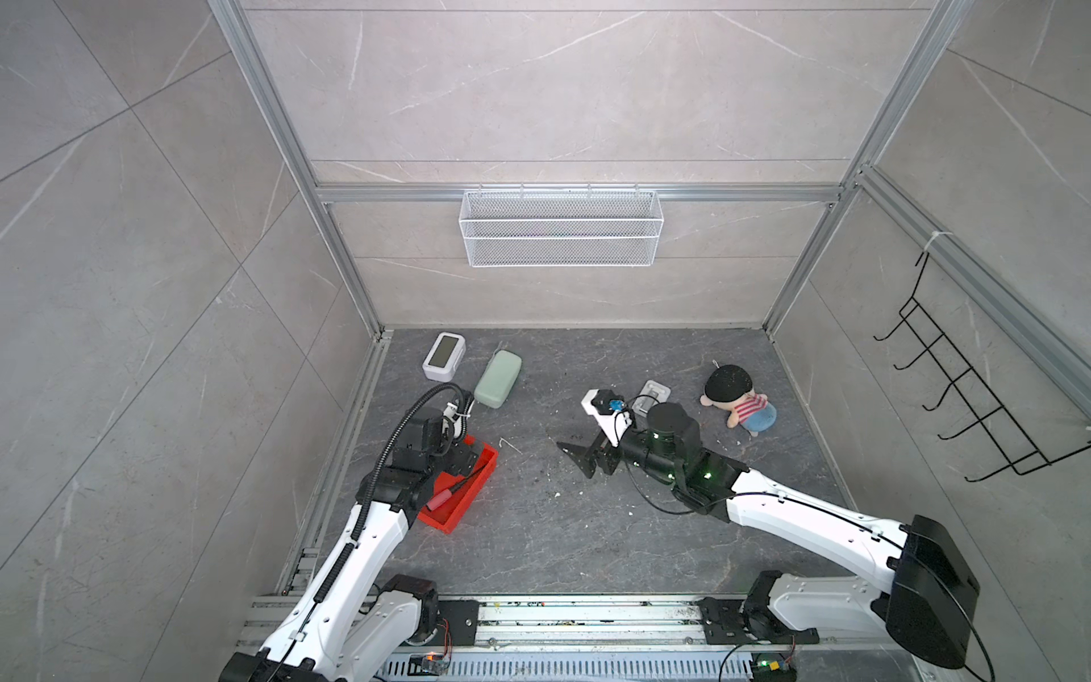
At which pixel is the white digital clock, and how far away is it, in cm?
(446, 353), 111.6 cm
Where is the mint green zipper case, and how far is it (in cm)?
(493, 389), 104.7 cm
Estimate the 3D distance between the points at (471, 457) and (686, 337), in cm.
75.7
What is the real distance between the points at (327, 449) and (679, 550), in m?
0.86
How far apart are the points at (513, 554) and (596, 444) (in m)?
0.34
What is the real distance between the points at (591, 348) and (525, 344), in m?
0.19
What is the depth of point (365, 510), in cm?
50.8
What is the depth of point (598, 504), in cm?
89.6
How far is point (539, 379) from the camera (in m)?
1.11
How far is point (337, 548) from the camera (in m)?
0.48
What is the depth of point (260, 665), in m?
0.39
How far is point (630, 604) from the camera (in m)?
0.78
